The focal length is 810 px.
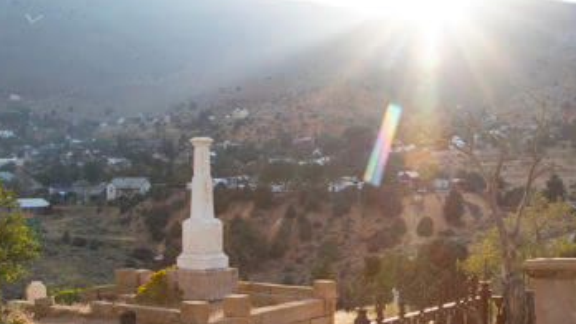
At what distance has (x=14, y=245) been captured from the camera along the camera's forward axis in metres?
11.8

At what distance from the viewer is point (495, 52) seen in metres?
67.8

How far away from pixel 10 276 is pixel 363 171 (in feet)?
130

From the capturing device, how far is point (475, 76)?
205 ft

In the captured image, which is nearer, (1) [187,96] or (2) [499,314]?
(2) [499,314]

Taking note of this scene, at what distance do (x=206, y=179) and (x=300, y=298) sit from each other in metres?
2.80

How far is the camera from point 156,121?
2790 inches

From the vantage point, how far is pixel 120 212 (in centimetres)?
4499

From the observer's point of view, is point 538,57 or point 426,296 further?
point 538,57

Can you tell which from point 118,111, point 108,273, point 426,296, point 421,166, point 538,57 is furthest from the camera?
point 118,111

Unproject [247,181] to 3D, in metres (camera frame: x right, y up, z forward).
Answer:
(-2.23, -1.10, 46.84)

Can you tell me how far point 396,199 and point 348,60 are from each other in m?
30.3

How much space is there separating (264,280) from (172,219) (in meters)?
9.53

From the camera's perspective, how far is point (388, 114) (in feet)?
198

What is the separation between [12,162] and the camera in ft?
194

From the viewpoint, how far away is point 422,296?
24.6ft

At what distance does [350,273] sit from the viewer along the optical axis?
118ft

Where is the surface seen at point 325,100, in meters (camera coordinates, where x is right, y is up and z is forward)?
(2.95, 4.78, 62.97)

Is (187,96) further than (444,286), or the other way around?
(187,96)

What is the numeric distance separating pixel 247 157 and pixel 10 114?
28239 mm

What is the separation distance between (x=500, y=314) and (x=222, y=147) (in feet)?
158

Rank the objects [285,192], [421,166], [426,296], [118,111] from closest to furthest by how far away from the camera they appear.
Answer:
[426,296]
[285,192]
[421,166]
[118,111]

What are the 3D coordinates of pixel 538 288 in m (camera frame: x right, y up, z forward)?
(2.33, -1.18, 7.25)
